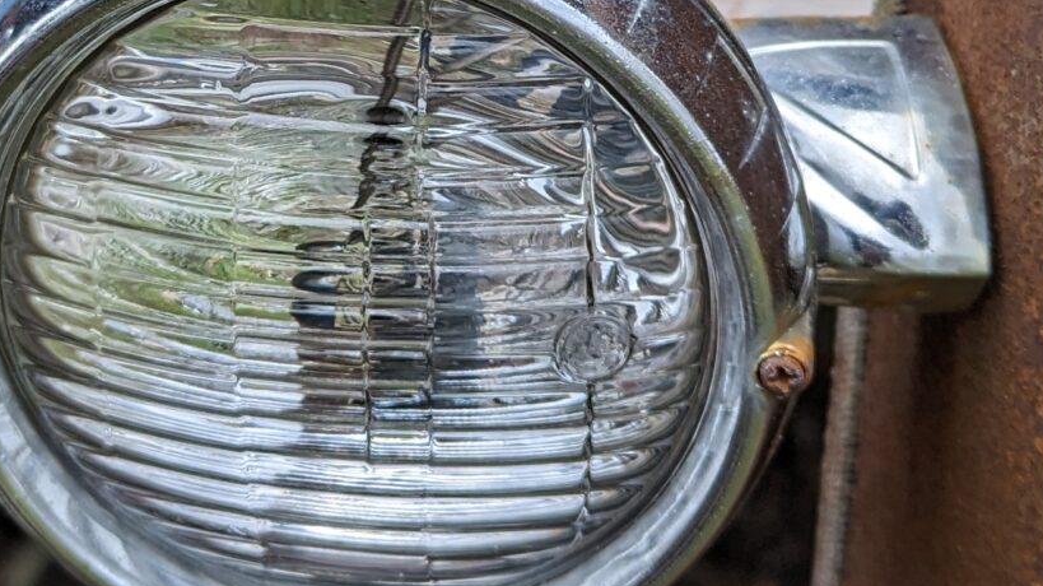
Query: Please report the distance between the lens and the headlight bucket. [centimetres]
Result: I'd estimate 62.2 centimetres.
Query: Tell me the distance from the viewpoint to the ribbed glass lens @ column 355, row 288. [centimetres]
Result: Roughly 61.7 centimetres from the viewpoint.
